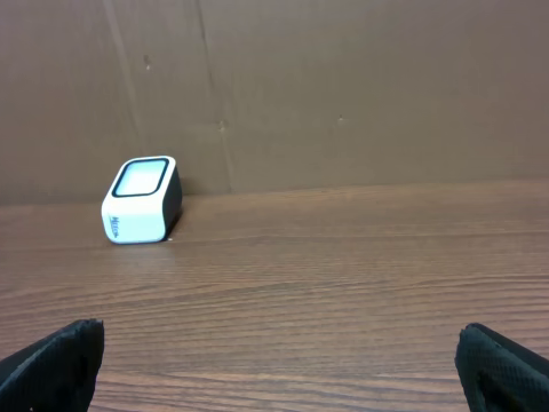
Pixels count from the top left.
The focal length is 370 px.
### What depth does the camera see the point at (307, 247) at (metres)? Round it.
It's about 0.47 metres away.

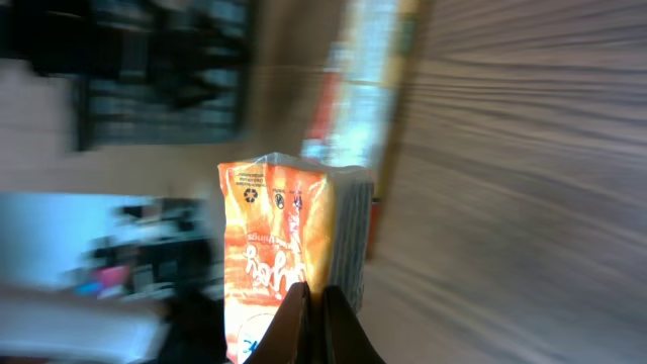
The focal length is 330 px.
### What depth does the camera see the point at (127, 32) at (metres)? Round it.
It's about 0.34 metres away.

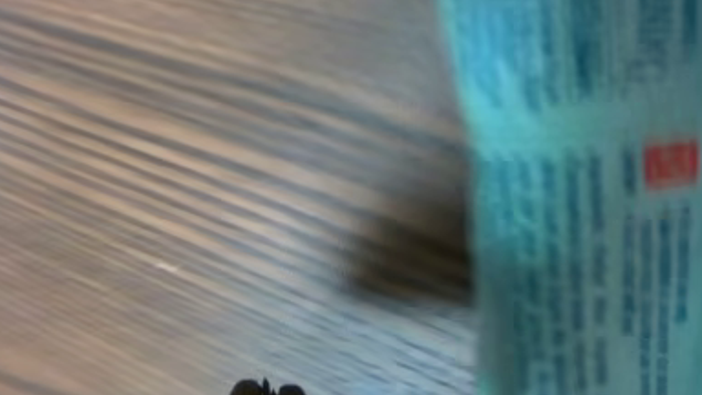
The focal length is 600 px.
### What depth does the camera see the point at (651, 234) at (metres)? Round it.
It's about 0.08 metres away.

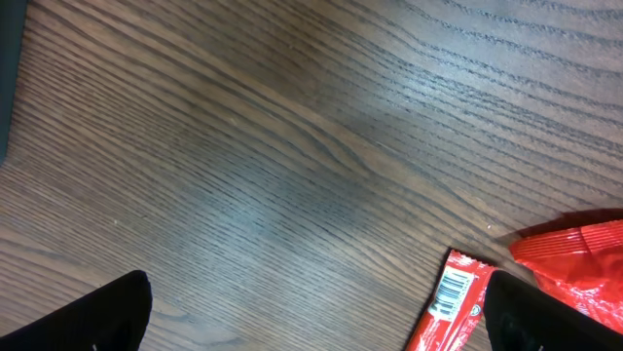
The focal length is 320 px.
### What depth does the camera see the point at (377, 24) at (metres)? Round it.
It's about 0.14 metres away.

